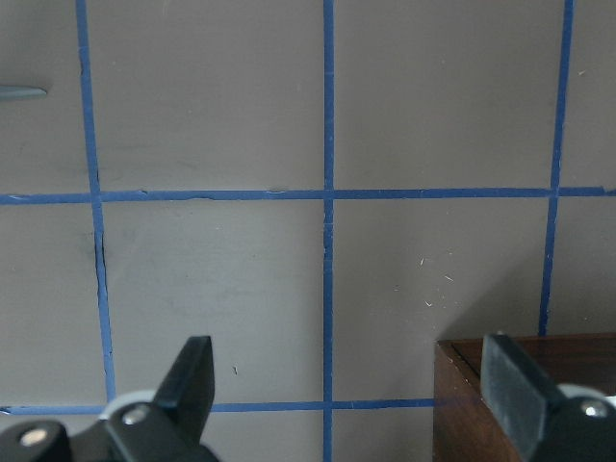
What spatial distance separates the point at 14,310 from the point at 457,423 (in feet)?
1.54

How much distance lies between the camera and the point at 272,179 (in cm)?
46.2

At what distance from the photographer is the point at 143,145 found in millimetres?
452

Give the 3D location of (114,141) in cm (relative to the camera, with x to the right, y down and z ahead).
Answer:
(-20.2, -8.8, 45.1)

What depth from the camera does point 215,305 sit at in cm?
48.1

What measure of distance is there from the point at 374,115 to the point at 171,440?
16.12 inches

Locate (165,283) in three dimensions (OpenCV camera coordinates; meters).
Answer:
(-0.159, 0.057, 0.475)

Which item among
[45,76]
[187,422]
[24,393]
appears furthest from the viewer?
[24,393]

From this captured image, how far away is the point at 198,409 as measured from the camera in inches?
4.60

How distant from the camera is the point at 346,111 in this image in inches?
17.86

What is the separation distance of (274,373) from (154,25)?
1.241ft

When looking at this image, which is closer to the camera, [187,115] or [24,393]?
[187,115]

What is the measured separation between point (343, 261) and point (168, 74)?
257mm

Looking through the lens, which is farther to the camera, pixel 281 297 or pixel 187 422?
pixel 281 297

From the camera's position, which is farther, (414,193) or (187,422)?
(414,193)

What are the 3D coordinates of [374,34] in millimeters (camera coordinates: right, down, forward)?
(58, -193, 443)

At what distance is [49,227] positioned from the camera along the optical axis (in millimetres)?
462

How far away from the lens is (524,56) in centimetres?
45.1

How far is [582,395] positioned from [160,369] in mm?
466

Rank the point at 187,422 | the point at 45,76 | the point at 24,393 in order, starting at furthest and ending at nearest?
the point at 24,393 > the point at 45,76 > the point at 187,422

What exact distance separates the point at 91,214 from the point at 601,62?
54.1 cm

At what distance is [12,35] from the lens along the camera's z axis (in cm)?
43.2

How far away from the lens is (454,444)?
44.6cm
